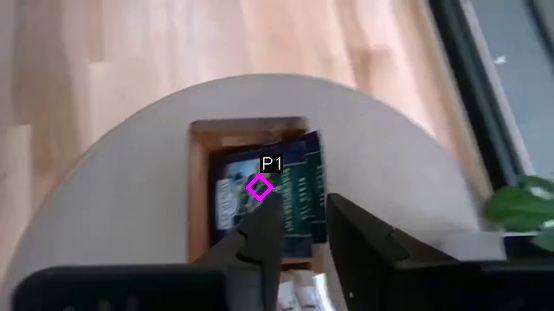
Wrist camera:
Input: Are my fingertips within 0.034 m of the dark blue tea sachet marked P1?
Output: nope
